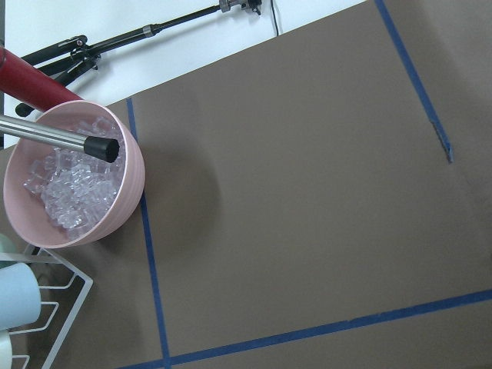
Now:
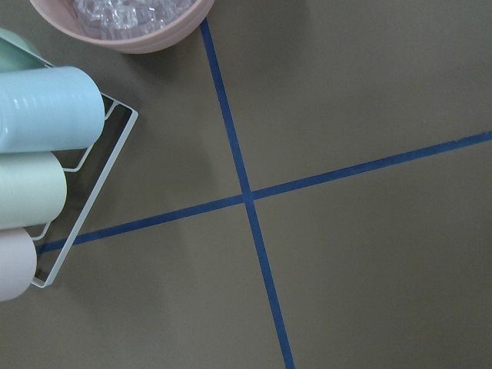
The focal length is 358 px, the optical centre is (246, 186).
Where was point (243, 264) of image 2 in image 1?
out of view
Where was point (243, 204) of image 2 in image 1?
[163, 368]
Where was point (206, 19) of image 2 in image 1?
[146, 205]
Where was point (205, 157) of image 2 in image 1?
[137, 322]
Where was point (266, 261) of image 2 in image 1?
out of view
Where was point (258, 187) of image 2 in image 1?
[176, 353]
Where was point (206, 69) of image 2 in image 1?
[143, 246]
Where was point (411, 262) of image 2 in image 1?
out of view
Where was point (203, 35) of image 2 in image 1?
[142, 217]
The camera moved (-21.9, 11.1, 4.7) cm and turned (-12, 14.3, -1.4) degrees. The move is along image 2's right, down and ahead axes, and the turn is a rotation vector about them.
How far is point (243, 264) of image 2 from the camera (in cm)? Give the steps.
Same point in image 1: out of view, so can't triangulate
Depth by eye: about 39.7 cm
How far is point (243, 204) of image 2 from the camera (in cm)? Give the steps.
Same point in image 1: (163, 368)
Lens distortion: small
Corrected for the turn = (163, 368) rotated by (12, -14.3, 1.4) degrees = (68, 290)
Shift in x = 68 - 243 = -175 px
Pixels from centre = 68 - 246 = -178 px
Depth = (focal length * move right - pixels from centre * move ahead) / shift = (358 * (-21.9) - (-178) * 4.7) / (-175) = (-7840.2 - (-836.6)) / (-175) = -7003.6 / (-175) = 40.0 cm
